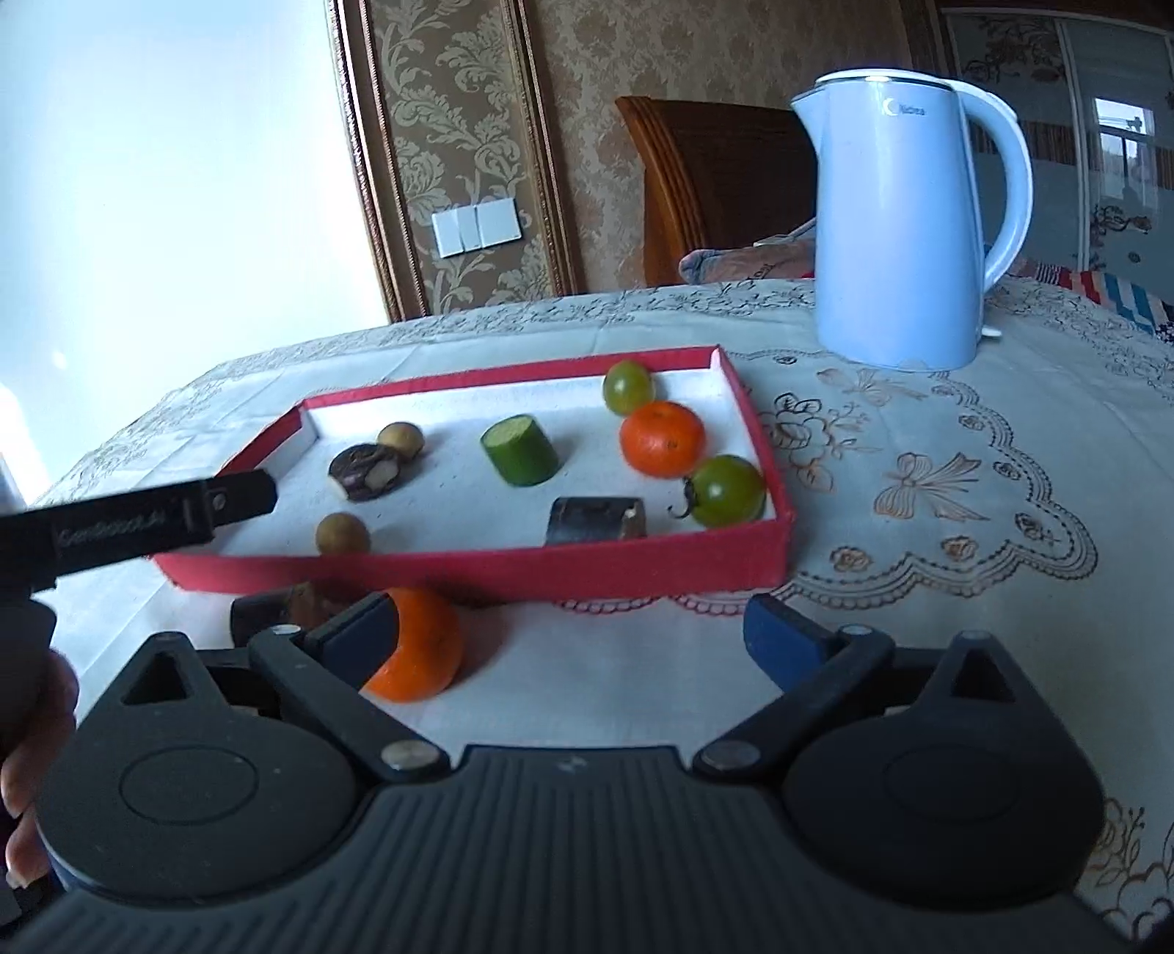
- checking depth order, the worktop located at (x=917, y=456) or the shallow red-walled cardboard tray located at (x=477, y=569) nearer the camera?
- The shallow red-walled cardboard tray
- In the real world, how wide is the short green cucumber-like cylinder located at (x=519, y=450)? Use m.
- About 0.033 m
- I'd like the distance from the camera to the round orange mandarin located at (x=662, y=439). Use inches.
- About 10.5 in
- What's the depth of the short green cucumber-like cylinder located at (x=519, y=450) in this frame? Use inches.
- About 11.1 in
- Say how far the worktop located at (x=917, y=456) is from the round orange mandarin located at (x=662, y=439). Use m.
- About 0.145 m
